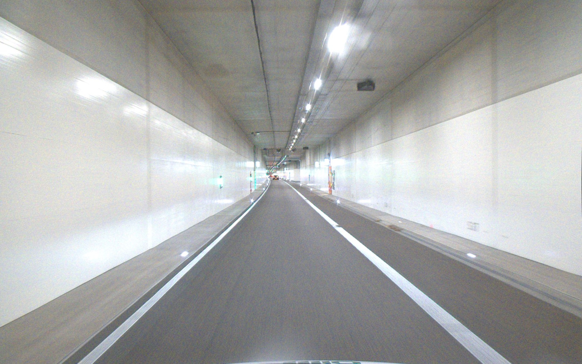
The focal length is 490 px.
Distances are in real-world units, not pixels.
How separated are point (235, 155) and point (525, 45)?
22.6 metres

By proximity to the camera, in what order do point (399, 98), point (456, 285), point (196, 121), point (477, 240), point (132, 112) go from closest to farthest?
point (456, 285) < point (132, 112) < point (477, 240) < point (196, 121) < point (399, 98)

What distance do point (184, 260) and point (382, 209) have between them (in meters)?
15.2

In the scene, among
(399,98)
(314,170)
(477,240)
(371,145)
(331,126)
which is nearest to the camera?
(477,240)

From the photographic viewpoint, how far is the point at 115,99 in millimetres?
8373

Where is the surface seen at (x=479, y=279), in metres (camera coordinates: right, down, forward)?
(2.79, 1.45, 7.41)

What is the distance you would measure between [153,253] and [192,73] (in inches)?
307

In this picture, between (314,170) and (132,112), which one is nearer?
(132,112)

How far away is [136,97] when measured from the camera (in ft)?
31.2

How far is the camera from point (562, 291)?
21.5ft

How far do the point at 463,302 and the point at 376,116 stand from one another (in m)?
18.5

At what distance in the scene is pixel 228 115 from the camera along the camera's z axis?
87.7 feet

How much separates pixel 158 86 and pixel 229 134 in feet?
50.6

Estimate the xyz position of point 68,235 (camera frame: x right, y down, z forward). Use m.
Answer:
(-2.95, 0.70, 6.35)

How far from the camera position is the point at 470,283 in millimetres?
7217

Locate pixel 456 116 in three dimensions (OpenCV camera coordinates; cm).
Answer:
(429, -159, 1308)

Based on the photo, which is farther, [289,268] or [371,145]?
[371,145]

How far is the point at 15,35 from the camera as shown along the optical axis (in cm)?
520

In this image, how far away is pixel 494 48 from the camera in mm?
10714

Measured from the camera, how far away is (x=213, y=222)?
1621 centimetres

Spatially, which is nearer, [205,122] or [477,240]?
[477,240]

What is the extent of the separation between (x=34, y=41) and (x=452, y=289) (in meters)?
6.02

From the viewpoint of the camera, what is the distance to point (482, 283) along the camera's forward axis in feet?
23.4
